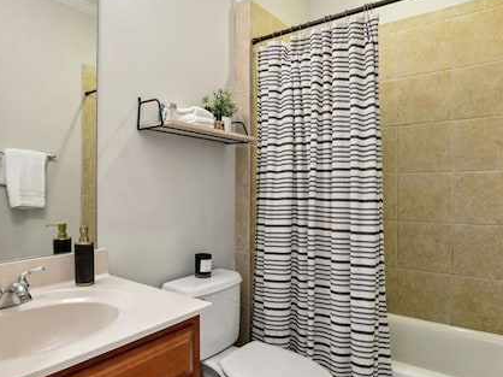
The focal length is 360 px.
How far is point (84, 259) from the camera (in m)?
1.285
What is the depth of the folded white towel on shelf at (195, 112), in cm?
165.5
